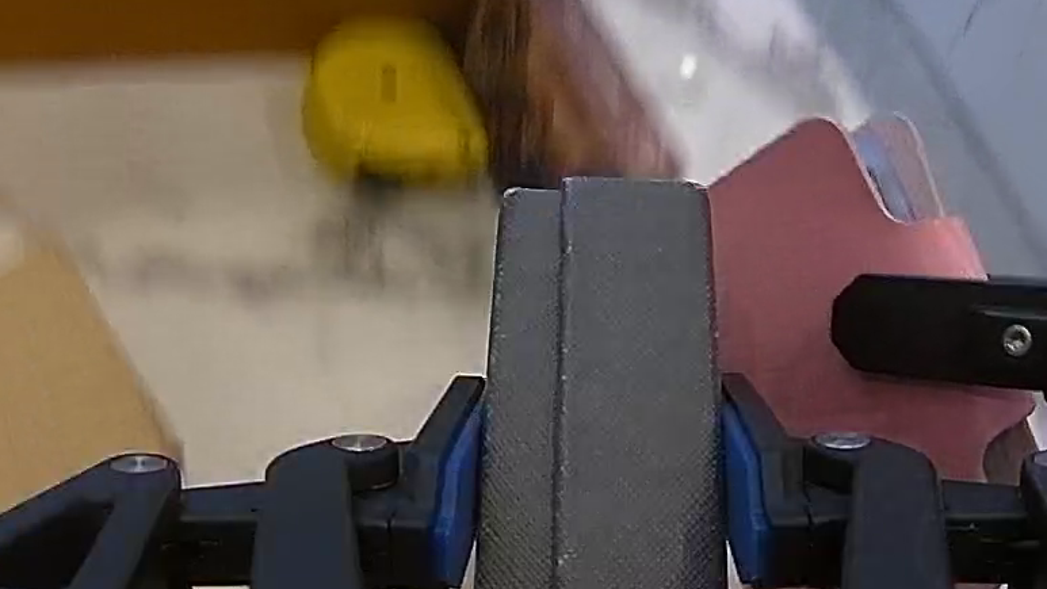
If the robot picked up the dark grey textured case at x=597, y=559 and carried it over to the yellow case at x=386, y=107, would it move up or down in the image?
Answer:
up
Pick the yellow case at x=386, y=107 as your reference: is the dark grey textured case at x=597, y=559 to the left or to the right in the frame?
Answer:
right
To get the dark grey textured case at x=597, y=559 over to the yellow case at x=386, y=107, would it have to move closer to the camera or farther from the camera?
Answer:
farther
